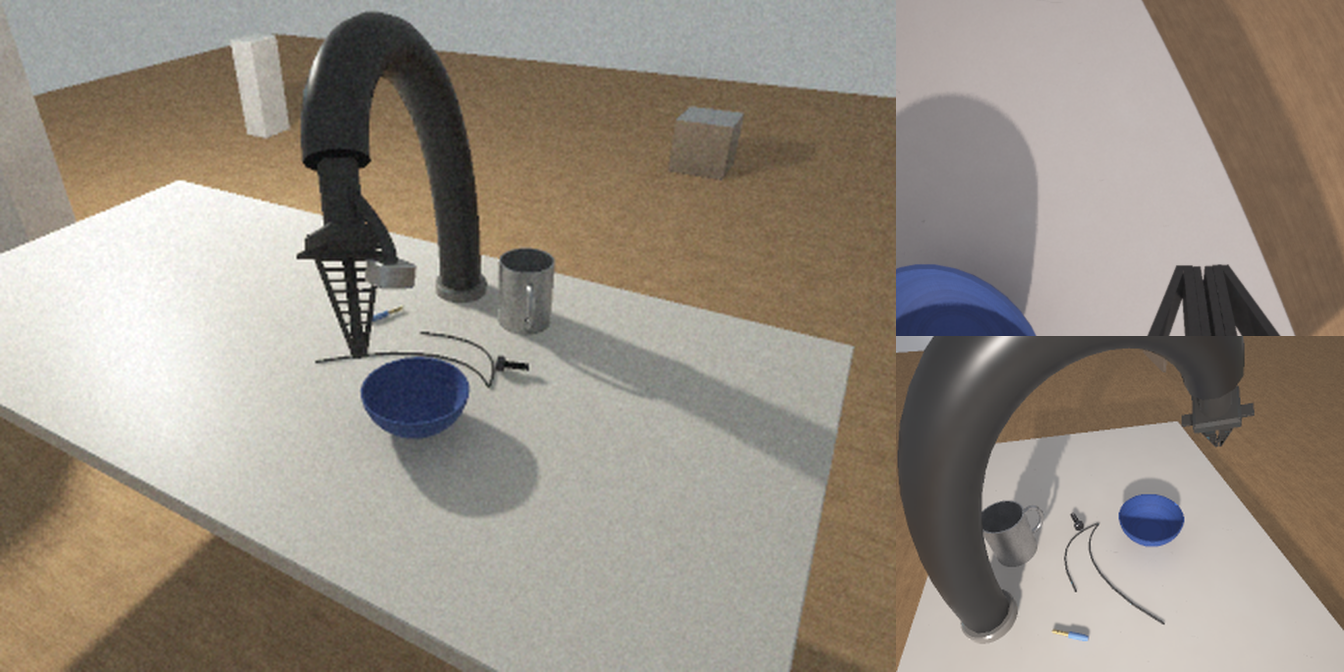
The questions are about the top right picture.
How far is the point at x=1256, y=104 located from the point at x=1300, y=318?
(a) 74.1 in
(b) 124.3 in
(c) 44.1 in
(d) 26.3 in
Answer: d
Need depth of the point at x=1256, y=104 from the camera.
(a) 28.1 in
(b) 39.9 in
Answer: b
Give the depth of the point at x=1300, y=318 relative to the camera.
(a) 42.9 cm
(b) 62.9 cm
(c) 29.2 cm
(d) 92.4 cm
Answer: d
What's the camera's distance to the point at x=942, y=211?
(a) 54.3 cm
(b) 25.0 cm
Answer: b
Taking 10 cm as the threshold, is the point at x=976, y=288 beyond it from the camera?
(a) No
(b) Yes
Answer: b
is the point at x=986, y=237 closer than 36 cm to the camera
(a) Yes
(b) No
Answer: a
